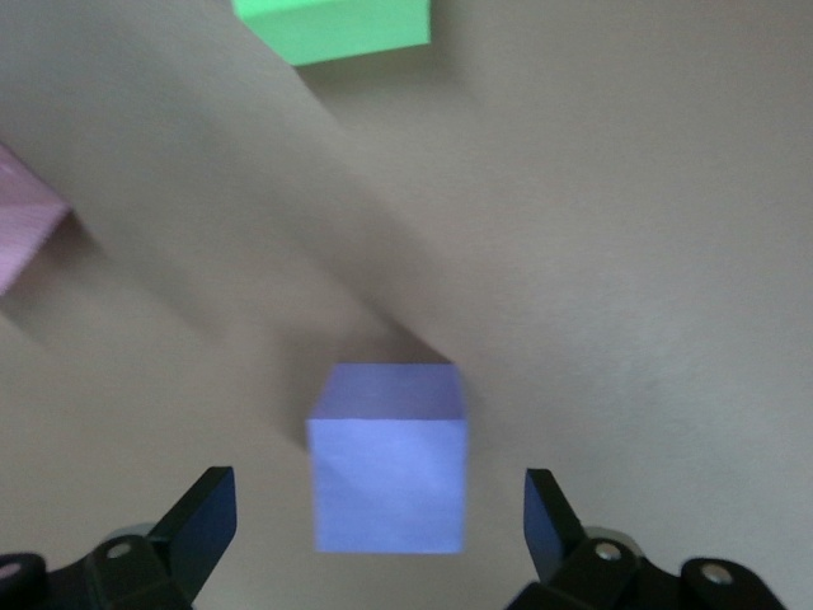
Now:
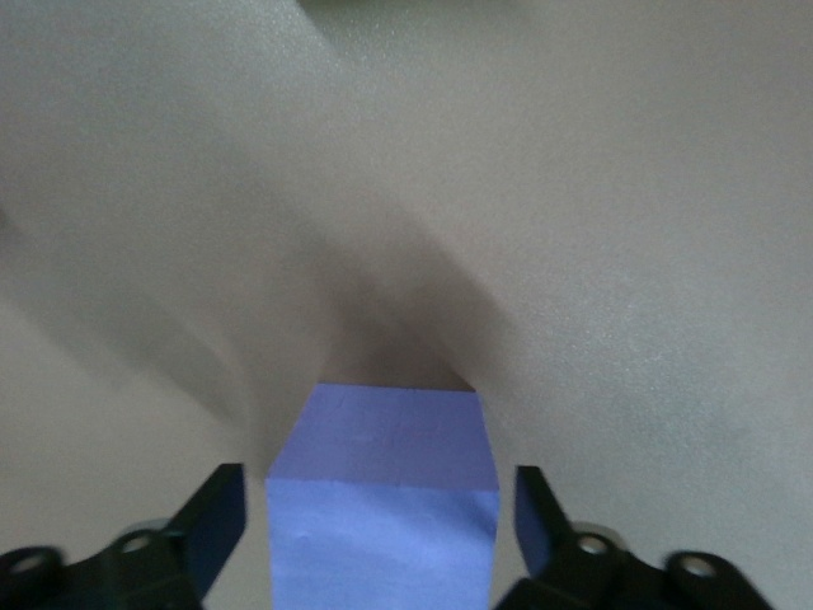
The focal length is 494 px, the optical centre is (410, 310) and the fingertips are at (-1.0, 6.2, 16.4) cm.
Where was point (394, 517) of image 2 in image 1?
[396, 441]
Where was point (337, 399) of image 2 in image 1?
[351, 373]
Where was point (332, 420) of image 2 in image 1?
[348, 385]
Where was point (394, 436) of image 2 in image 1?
[393, 392]
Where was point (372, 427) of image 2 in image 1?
[378, 388]
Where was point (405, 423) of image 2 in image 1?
[401, 385]
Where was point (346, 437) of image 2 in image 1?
[359, 394]
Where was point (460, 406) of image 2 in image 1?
[442, 373]
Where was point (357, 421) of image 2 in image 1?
[367, 385]
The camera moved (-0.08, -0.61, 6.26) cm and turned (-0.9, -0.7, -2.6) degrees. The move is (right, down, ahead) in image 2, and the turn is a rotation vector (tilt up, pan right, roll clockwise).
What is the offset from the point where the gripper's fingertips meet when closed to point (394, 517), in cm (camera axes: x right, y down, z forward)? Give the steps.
Match in image 1: (396, 441)
Lens distortion: small
With the camera's turn undone = (396, 441) rotated by (0.9, 0.7, 2.6) degrees = (396, 432)
Parallax in y = 432 - 517 = -85 px
Pixels from centre = 432 - 310 = 122 px
Depth = (focal length · move down - pixels from centre · move ahead) / parallax = (494 · (-0.61) - 122 · 6.26) / (-85) = (-301.34 - 763.72) / (-85) = -1065.06 / (-85) = 12.5 cm
Right of the camera = (x - centre x) · depth / focal length = (394 - 410) · 12.5 / 494 = -0.4 cm
Down from the camera = (y - centre y) · depth / focal length = (517 - 310) · 12.5 / 494 = 5.2 cm
From the fingertips = (right, down, depth) - fingertips = (-0.4, 5.2, 12.5) - (-1.0, 6.2, 16.4) = (0.6, -1.0, -3.9) cm
Would closing now pinch that exact spot? maybe
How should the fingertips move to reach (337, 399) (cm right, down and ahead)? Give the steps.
Match in image 1: (351, 373)
Lens distortion: small
With the camera's turn undone = (351, 373) rotated by (0.9, 0.7, 2.6) degrees = (355, 362)
Parallax in y = 362 - 399 = -37 px
Pixels from centre = 362 - 310 = 52 px
Depth = (focal length · move down - pixels from centre · move ahead) / parallax = (494 · (-0.61) - 52 · 6.26) / (-37) = (-301.34 - 325.52) / (-37) = -626.86 / (-37) = 16.9 cm
Right of the camera = (x - centre x) · depth / focal length = (337 - 410) · 16.9 / 494 = -2.5 cm
Down from the camera = (y - centre y) · depth / focal length = (399 - 310) · 16.9 / 494 = 3.0 cm
From the fingertips = (right, down, depth) - fingertips = (-2.5, 3.0, 16.9) - (-1.0, 6.2, 16.4) = (-1.5, -3.2, 0.5) cm
Would closing now pinch that exact spot? no
